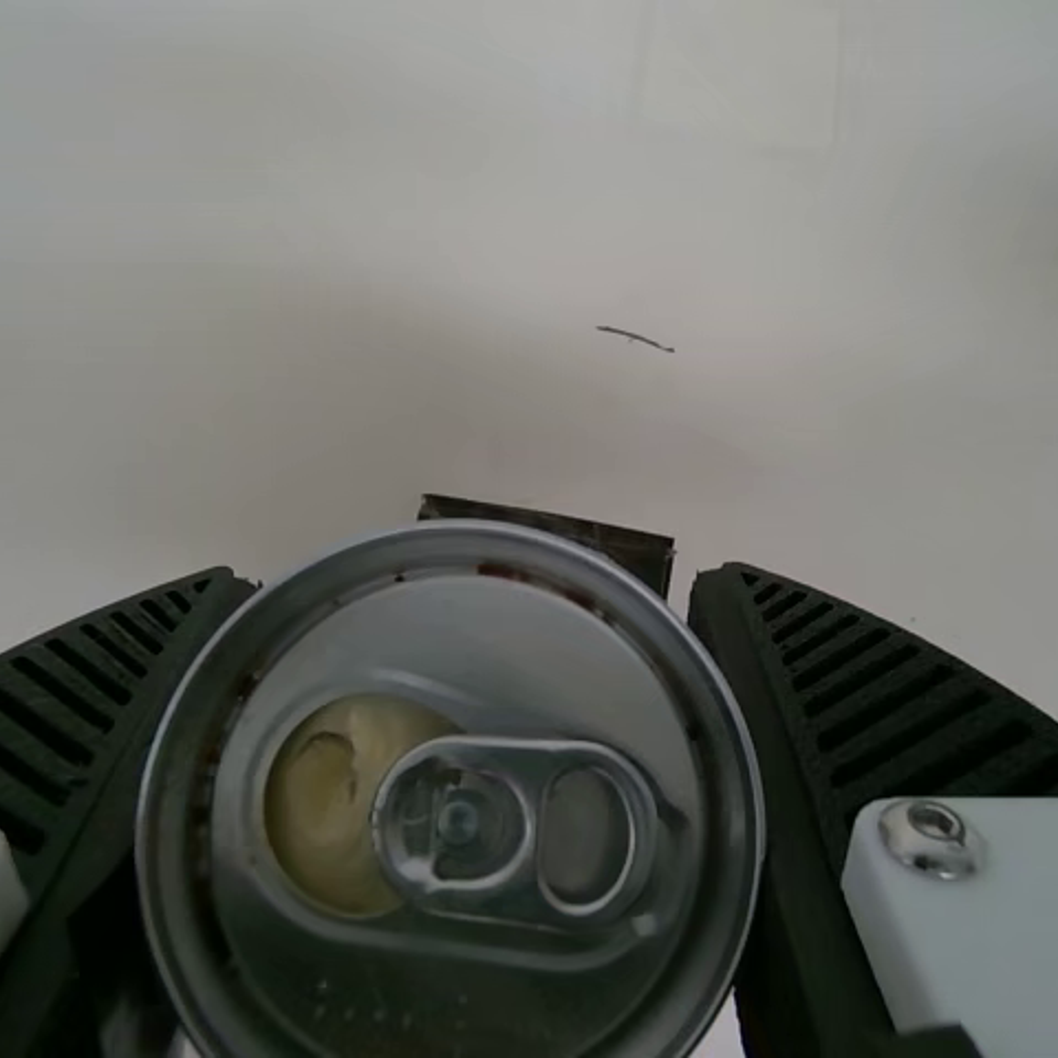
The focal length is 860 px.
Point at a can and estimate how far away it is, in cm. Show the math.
Location: (452, 814)
Edges: (142, 789), (759, 789)
Apparent span = 759 − 142 = 617 px
Real span ≈ 5.9 cm
Distance from the camera = focal length × real span ÷ apparent span = 860 × 5.9 ÷ 617 = 8.2 cm
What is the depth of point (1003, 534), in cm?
24.0
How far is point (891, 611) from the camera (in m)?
0.235
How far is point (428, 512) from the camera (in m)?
0.233
